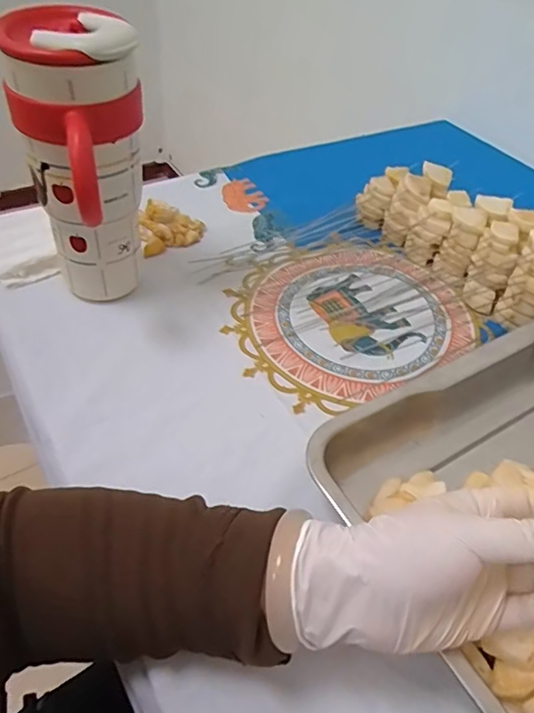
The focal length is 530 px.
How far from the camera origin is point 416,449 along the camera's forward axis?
0.446 meters

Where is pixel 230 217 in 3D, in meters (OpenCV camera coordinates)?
(-0.046, -0.173, 0.661)

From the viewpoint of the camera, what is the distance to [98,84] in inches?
15.14

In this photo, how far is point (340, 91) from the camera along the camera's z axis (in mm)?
2018

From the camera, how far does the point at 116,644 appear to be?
0.303 m

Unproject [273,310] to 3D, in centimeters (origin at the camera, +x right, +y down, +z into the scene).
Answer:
(0.7, -4.8, 56.0)

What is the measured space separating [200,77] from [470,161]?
4.116ft

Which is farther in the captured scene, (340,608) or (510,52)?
(510,52)

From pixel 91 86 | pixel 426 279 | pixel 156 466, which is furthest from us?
pixel 426 279

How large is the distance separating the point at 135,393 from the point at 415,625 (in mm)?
298

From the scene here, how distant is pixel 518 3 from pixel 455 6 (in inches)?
43.28

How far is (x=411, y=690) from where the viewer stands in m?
0.326

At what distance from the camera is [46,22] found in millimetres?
393

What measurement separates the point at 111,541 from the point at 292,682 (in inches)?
5.45

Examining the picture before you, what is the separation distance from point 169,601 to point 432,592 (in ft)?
0.441

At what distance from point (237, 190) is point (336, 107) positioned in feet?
5.190

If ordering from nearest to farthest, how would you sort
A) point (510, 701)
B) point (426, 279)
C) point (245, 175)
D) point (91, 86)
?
point (510, 701)
point (91, 86)
point (426, 279)
point (245, 175)

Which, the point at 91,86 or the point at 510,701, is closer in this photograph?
the point at 510,701

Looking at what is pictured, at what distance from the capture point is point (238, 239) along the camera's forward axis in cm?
62.6

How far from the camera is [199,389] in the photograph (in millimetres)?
485

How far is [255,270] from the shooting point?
1.963 feet

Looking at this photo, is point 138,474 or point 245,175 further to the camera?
point 245,175

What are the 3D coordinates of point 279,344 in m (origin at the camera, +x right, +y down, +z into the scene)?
(0.013, -0.012, 0.527)
